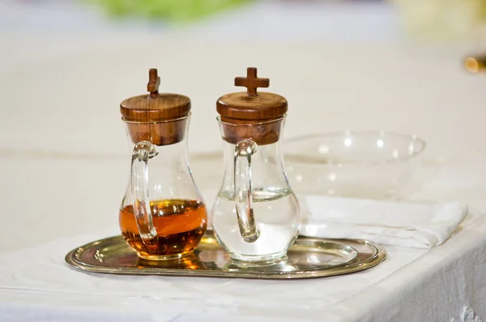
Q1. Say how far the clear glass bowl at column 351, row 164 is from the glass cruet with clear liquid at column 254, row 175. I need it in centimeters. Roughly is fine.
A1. about 18 centimeters

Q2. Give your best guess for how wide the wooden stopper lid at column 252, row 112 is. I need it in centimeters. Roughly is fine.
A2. about 5 centimeters

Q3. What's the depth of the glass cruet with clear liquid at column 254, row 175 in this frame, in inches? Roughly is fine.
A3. about 36 inches

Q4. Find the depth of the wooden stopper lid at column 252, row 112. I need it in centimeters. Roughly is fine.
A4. about 88 centimeters

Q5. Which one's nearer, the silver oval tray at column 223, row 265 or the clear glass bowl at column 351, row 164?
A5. the silver oval tray

